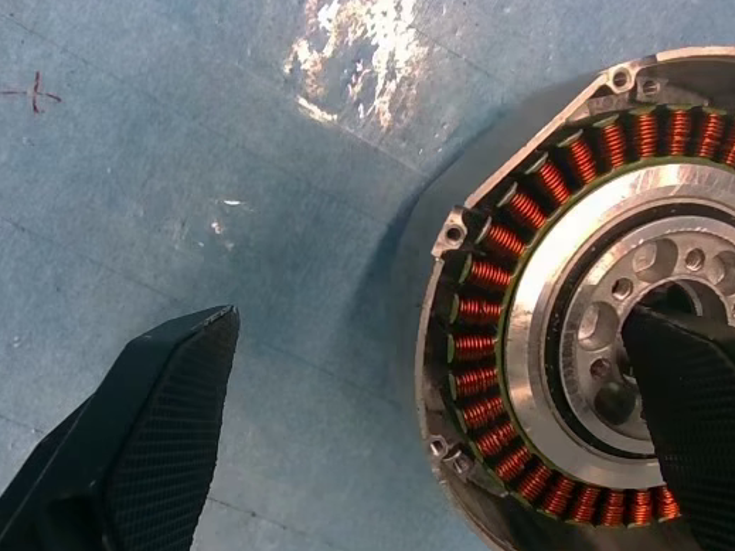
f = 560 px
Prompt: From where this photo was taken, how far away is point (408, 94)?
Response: 11.5 cm

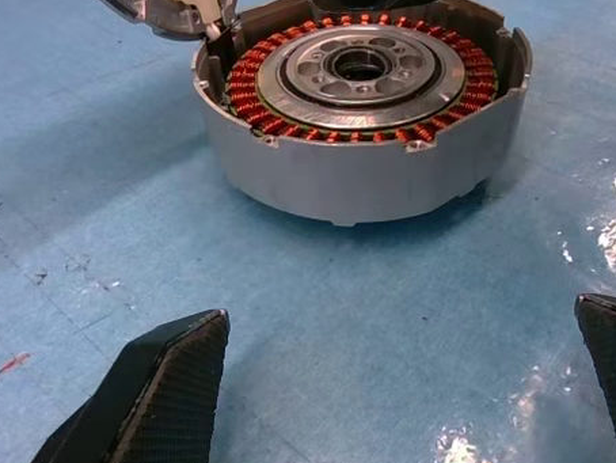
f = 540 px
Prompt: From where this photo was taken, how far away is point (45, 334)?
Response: 13.2 cm

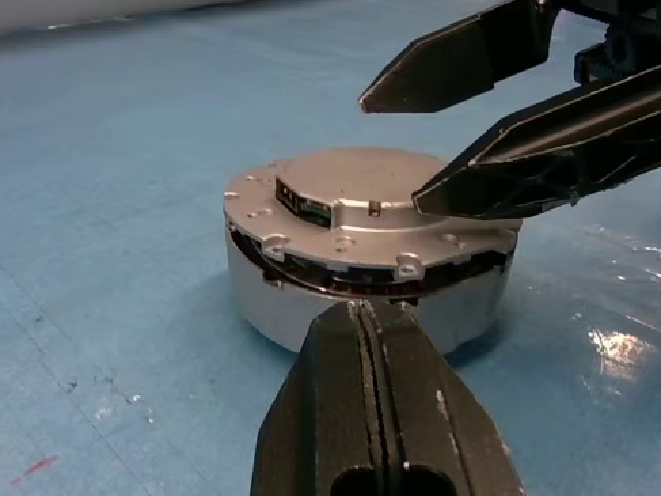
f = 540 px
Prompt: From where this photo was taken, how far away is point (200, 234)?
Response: 22.8 cm

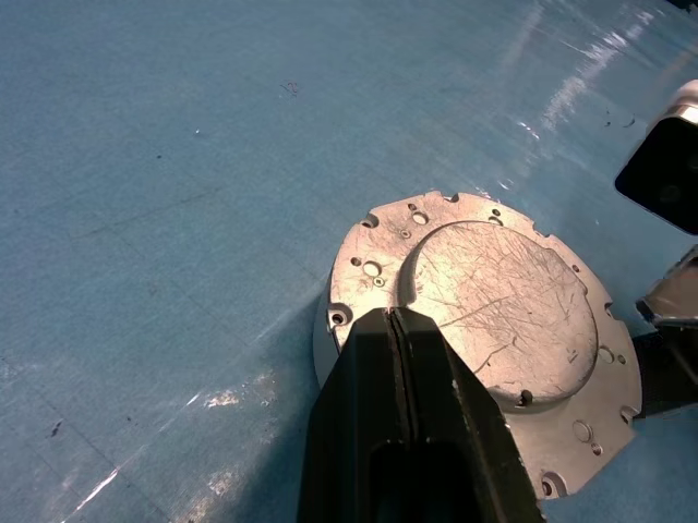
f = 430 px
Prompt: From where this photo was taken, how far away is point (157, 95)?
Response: 18.9 cm

